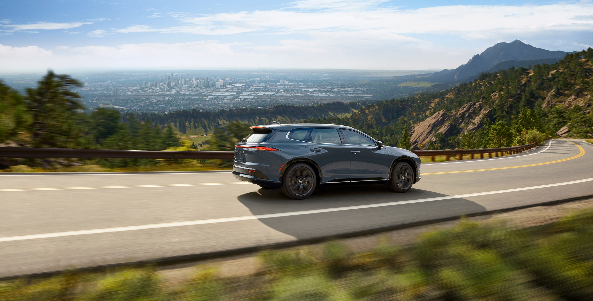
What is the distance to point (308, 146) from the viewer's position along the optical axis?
7363 millimetres

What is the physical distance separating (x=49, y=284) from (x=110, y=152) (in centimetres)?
920

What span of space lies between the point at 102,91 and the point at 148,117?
49.0m

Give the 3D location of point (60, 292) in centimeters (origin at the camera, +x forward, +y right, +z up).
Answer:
(301, -185, -111)

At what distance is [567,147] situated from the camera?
138ft

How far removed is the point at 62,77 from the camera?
13.5m

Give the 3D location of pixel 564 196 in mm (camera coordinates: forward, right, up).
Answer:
(8602, 6013, -1022)

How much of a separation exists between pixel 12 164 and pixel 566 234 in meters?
13.4

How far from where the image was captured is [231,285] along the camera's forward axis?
3.24 metres

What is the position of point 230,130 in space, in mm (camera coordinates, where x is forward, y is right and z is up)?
(14906, -2569, 776)

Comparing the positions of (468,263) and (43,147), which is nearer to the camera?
(468,263)

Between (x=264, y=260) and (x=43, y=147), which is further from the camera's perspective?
(x=43, y=147)

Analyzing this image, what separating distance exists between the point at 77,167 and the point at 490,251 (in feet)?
37.7

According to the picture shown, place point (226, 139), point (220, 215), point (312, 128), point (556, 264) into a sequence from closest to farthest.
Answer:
point (556, 264), point (220, 215), point (312, 128), point (226, 139)

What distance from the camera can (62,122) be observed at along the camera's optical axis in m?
12.8

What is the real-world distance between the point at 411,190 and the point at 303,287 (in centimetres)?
639

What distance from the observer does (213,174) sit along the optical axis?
10.8 meters

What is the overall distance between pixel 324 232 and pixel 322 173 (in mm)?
2134

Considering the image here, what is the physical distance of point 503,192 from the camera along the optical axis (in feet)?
29.3

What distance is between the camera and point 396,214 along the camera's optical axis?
6.60 m

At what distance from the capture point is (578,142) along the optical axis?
204ft

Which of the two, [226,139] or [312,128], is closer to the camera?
[312,128]

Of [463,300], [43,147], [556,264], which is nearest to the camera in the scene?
[463,300]
